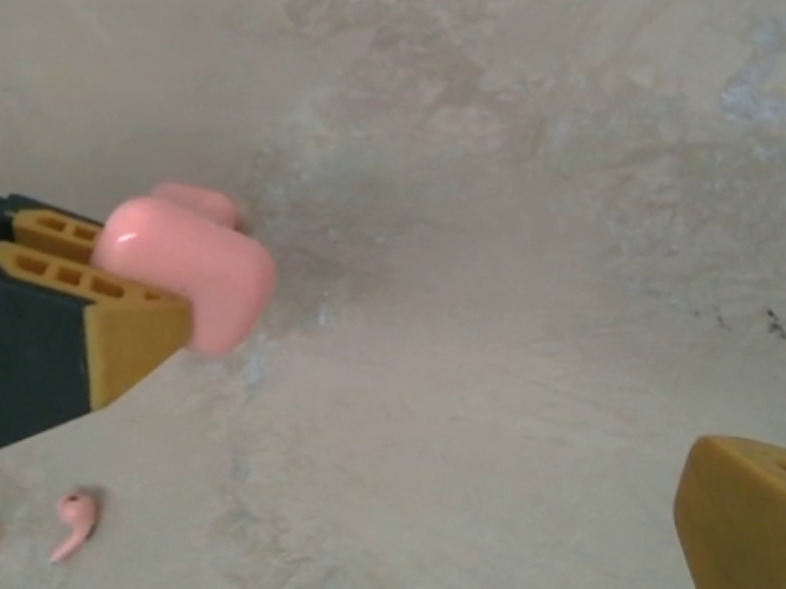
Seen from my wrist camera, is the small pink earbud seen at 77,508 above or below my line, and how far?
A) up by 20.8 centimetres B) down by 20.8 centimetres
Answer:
B
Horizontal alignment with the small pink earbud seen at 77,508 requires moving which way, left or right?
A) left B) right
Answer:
A
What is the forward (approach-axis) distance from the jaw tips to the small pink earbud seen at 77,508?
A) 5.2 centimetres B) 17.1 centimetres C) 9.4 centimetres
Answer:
B
